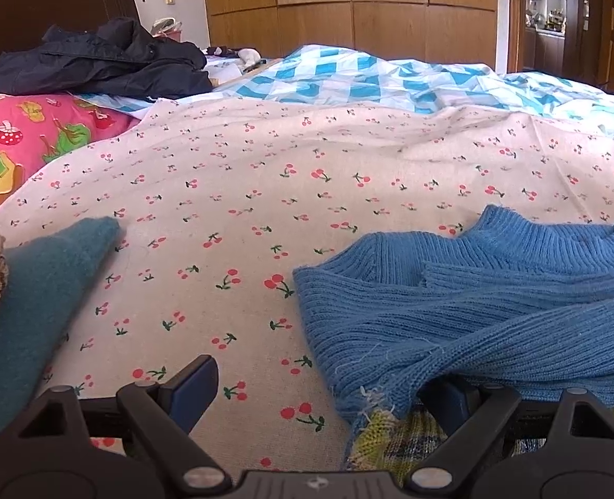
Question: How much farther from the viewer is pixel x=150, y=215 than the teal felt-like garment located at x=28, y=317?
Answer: That's about 12.4 cm.

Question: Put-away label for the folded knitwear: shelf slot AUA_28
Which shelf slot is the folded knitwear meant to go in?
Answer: The folded knitwear goes in shelf slot AUA_28.

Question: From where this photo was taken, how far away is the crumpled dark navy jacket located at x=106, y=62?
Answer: It's 55.0 cm away.

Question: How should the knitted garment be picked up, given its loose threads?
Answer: Grip a thick fold gently, avoiding the frayed threads.

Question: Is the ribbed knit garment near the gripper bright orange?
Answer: No, it's blue.

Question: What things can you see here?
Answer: A knit garment, printed sheet, checked cloth, dark jacket, teal fabric, pink patterned fabric, wooden cabinet and gripper.

